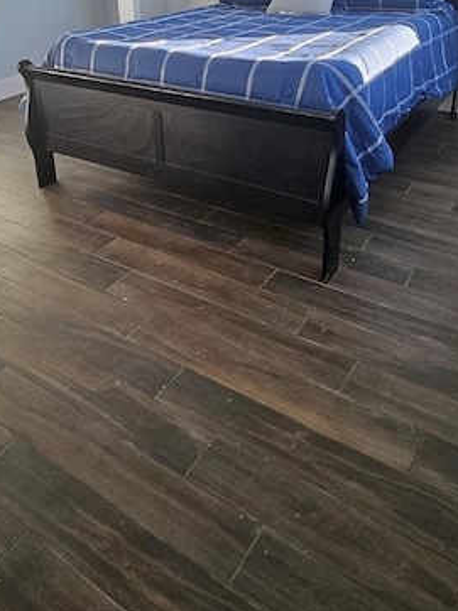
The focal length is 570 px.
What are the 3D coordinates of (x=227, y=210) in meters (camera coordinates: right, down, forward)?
(-0.01, -0.47, 2.64)

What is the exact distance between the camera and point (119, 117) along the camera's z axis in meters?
2.42

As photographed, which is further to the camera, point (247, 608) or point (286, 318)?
point (286, 318)

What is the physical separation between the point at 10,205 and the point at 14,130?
1203mm

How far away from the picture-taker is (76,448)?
1.58 meters

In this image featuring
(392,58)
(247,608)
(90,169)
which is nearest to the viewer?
(247,608)

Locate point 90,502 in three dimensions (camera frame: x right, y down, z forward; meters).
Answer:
(-0.34, 0.44, 1.47)

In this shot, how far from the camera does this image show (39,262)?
227cm

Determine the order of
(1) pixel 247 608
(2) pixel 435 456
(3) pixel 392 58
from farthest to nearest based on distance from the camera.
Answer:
(3) pixel 392 58
(2) pixel 435 456
(1) pixel 247 608

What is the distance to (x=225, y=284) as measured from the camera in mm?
2173

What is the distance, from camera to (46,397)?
1.71m

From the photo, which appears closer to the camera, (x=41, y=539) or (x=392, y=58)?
(x=41, y=539)

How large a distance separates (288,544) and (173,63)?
1.77m

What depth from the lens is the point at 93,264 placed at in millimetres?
2272

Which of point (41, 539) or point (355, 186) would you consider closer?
point (41, 539)

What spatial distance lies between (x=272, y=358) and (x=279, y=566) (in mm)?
623

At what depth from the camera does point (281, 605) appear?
1.31 meters

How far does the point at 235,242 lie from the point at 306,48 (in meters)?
0.88

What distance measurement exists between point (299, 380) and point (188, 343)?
37 cm

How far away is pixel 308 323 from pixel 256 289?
252 millimetres

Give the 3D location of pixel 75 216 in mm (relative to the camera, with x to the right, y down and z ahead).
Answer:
(-724, -431, 2592)

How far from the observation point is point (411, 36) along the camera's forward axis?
2599 millimetres

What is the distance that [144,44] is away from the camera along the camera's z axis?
2.35 metres
